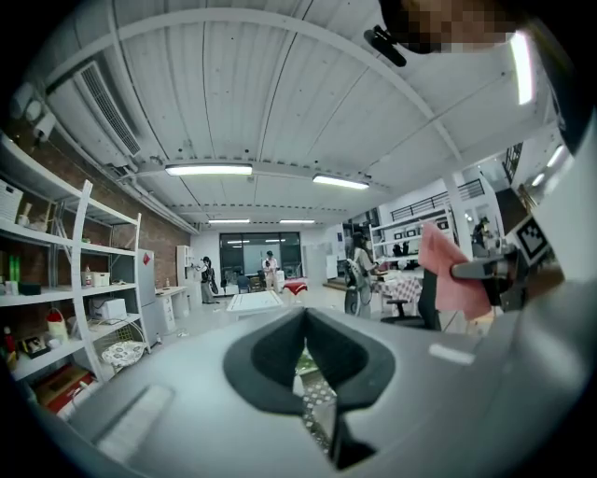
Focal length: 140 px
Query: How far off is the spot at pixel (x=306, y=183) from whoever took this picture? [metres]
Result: Looks like 2.98 m.
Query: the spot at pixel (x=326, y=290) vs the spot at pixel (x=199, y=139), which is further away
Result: It would be the spot at pixel (x=326, y=290).
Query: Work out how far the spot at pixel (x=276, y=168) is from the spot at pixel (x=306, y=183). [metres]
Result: Looks like 0.96 m.
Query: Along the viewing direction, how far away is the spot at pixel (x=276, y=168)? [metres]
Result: 2.17 m or so.
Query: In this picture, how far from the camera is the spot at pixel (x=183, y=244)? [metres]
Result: Maybe 3.98 m.
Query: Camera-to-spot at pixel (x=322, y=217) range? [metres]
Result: 4.94 m from the camera.
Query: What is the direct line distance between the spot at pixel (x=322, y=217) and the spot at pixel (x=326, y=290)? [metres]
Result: 2.58 m or so.
